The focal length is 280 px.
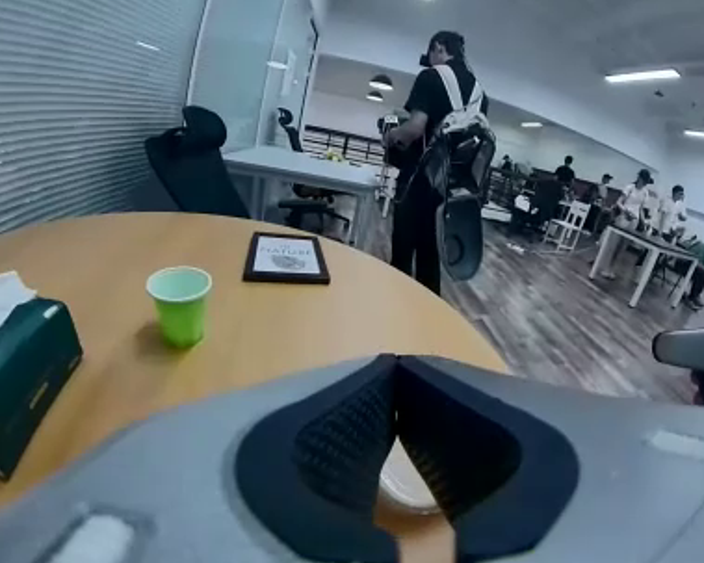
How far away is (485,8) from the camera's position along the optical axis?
255.9 centimetres

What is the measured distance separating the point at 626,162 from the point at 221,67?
6641mm

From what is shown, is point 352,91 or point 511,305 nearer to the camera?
point 511,305

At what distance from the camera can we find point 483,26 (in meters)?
2.77

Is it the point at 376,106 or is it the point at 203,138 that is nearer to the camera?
the point at 203,138

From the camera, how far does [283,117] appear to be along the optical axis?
95.97 inches

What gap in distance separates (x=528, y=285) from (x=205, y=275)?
2797 millimetres

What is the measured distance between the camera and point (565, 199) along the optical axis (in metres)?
3.75

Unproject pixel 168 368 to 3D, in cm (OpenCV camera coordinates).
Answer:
(-20.4, 10.3, 29.5)

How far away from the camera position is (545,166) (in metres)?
4.11

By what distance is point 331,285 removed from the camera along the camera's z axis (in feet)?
1.71

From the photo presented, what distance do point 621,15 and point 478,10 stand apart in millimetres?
2041

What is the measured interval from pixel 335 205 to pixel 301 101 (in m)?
1.76

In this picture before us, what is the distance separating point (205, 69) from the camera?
1072 mm

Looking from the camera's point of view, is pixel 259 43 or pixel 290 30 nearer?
pixel 259 43

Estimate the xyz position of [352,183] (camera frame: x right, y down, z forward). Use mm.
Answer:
(-7, -548, 1507)

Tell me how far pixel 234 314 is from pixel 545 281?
3.06m

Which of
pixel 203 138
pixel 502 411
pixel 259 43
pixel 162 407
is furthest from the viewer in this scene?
pixel 259 43

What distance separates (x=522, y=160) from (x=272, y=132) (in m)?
4.27

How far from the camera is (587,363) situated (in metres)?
1.49

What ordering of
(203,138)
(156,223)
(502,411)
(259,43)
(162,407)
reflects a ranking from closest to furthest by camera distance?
1. (502,411)
2. (162,407)
3. (156,223)
4. (203,138)
5. (259,43)

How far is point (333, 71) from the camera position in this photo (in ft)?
12.06

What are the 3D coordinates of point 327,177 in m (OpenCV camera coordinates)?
(-0.145, -0.578, 1.504)
